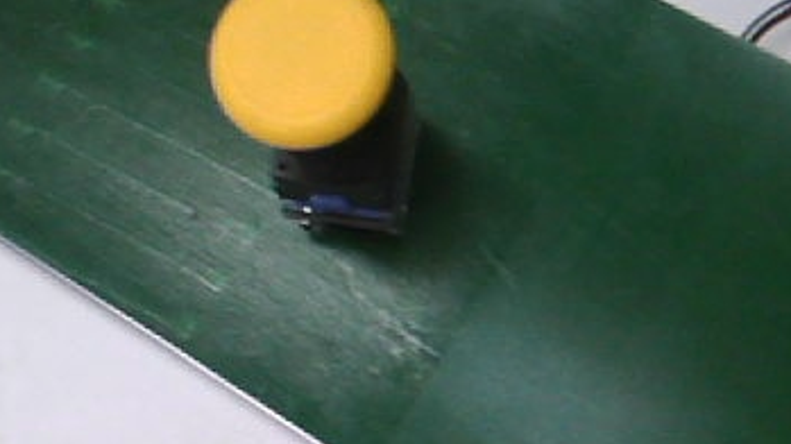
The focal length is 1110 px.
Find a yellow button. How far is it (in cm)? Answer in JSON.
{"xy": [304, 53], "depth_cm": 22.0}
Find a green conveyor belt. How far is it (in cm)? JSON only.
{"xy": [703, 320], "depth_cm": 27.8}
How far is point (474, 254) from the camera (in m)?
0.290
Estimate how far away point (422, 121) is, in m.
0.298
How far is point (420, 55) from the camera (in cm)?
30.1
